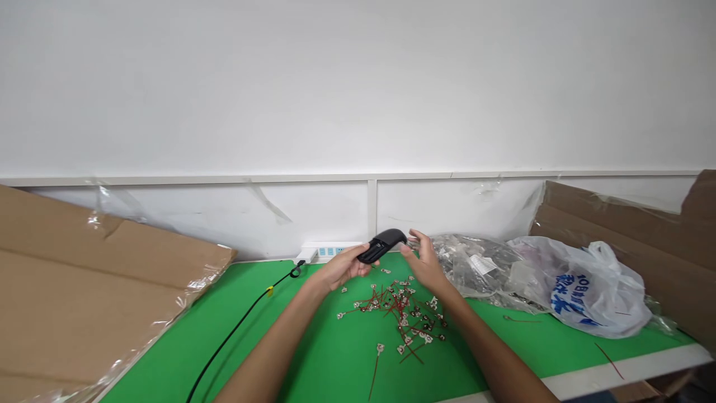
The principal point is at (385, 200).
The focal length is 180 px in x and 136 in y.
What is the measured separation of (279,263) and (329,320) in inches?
10.29

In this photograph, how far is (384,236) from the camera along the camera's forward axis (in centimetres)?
41.1

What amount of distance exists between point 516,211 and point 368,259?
1.975 ft

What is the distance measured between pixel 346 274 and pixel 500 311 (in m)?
0.352

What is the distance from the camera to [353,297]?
0.413 m

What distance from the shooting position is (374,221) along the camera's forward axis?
0.546 meters

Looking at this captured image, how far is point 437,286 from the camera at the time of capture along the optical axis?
33.4 cm

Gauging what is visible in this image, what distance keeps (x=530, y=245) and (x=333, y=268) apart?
60.9 centimetres

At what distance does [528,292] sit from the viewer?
42.3cm

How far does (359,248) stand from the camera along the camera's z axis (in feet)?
1.224

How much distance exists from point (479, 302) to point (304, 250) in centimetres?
47.8

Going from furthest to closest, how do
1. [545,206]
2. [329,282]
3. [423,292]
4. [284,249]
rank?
1. [545,206]
2. [284,249]
3. [423,292]
4. [329,282]

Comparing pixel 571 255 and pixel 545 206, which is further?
pixel 545 206

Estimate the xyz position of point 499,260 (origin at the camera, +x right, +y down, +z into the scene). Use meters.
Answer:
(0.319, 0.224, 0.497)

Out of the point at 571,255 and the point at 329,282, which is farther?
the point at 571,255

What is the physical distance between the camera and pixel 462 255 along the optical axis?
0.484 meters

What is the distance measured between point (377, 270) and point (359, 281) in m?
0.060

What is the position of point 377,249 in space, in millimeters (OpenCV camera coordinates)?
(-20, 149, 399)

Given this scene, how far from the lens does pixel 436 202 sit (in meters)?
0.572

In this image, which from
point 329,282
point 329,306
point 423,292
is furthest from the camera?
point 423,292

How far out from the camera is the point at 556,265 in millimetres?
478

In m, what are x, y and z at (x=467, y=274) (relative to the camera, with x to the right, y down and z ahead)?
(0.204, 0.245, 0.440)
